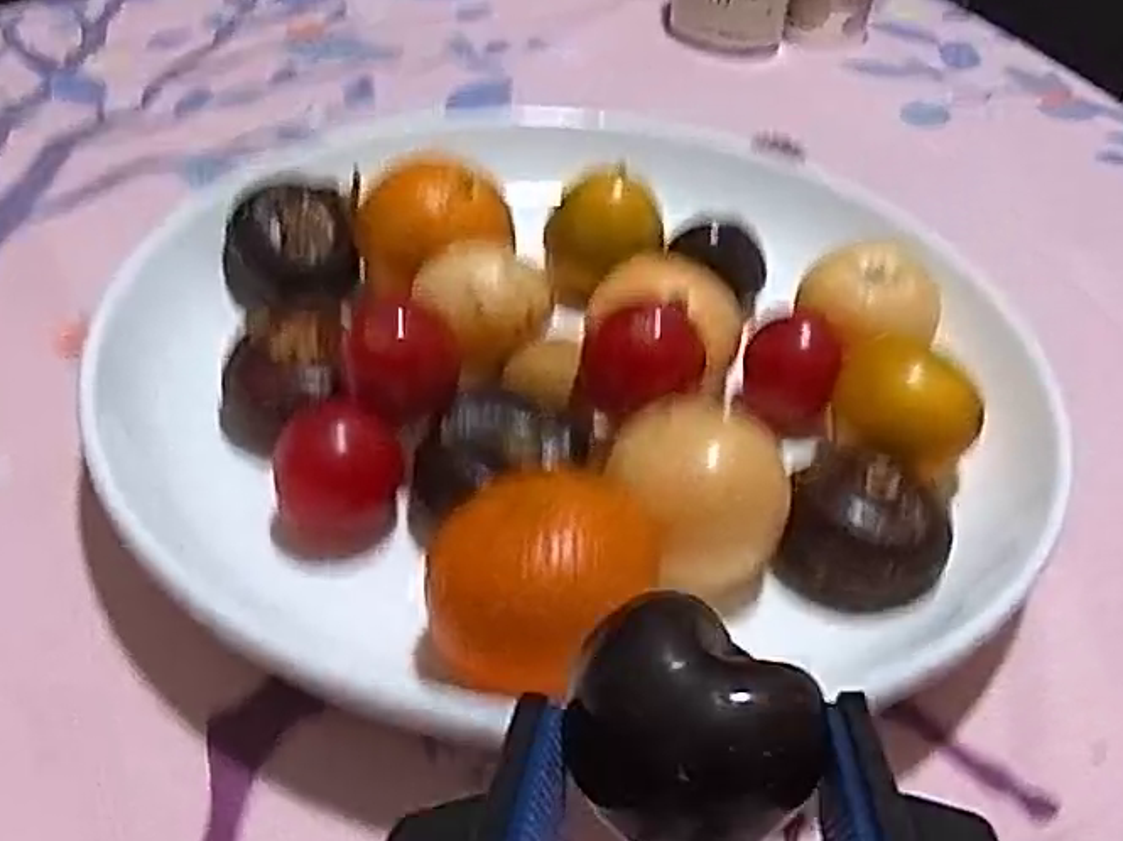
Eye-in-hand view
[request] Sliding the red tomato at (331, 460) straight sideways out of the frame, which way is the shorter trip, right or left?
[reply] Left.
[request] Is it wrong to say that the red tomato at (331, 460) sits right of the small dark round fruit at (867, 536) from the camera's point of view?
[reply] Yes.
